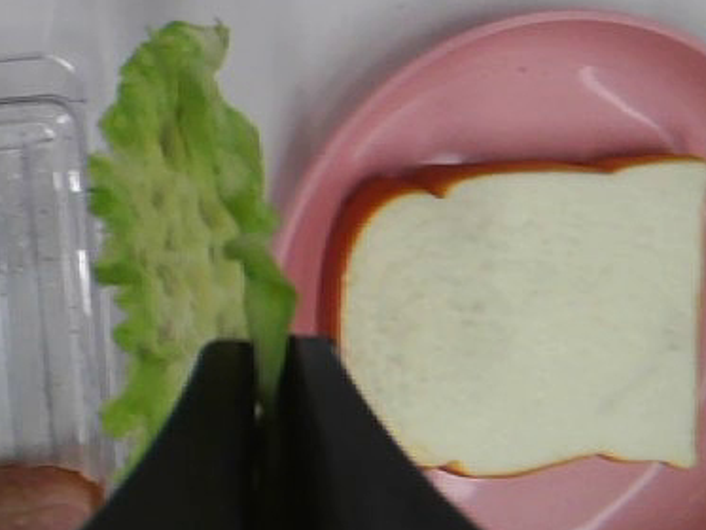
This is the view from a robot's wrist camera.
Input: depth of point (14, 281)
[centimetres] Round it. Leave out the unit.
Output: 28
Input: Which of point (52, 229) or point (540, 477) is the shorter distance from the camera?
Output: point (52, 229)
Input: What's the distance to point (529, 184) from the camera position? [centimetres] Round it. Leave out the unit.
Output: 31
Input: What depth does the camera see point (411, 290) at? [centimetres] Round it. Leave out the unit.
Output: 30
Input: Camera-to-point (633, 513) range? [centimetres] Round it. Leave out the unit.
Output: 36
Input: Please determine how far apart point (529, 184) and point (411, 290) are. [centimetres] Round it. Leave out the unit.
Output: 5
